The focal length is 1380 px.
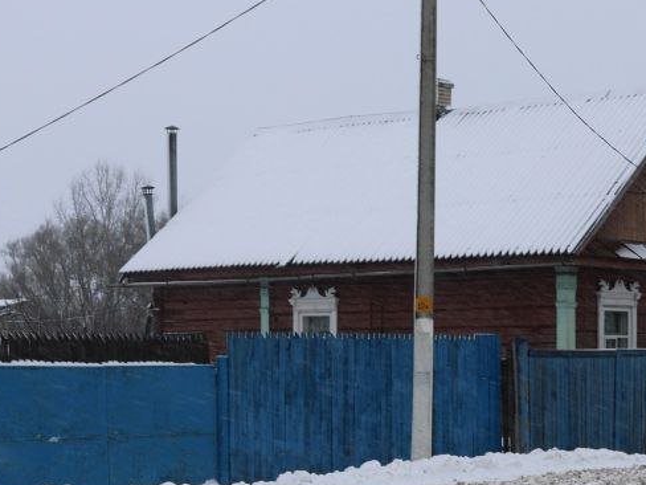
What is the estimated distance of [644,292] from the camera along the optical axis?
25532 mm

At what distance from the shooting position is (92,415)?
14878mm

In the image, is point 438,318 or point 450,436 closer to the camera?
point 450,436

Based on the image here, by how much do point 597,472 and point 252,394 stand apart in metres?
4.08

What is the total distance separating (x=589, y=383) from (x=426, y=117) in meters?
4.74

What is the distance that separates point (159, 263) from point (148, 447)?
14877mm

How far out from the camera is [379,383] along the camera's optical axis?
56.0 ft

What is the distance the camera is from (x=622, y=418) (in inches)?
748

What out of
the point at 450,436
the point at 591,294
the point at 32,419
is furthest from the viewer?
the point at 591,294

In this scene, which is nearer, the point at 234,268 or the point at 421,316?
the point at 421,316

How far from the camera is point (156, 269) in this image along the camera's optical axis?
98.0ft

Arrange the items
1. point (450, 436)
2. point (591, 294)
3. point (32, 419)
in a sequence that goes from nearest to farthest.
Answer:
point (32, 419) < point (450, 436) < point (591, 294)

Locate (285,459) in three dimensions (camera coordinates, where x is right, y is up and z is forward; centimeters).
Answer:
(-43, -253, 1626)

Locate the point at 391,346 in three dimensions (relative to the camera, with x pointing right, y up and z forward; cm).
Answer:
(85, -129, 1721)

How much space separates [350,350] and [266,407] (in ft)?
4.45

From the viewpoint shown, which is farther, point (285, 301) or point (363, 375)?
point (285, 301)

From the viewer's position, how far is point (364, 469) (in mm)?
16127

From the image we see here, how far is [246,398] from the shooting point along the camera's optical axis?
1607cm

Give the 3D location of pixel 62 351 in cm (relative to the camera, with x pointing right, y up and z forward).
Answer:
(-496, -212, 2749)

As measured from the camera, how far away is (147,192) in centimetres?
6100

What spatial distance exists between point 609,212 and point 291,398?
376 inches

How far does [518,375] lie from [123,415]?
18.2ft

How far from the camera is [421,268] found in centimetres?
1645
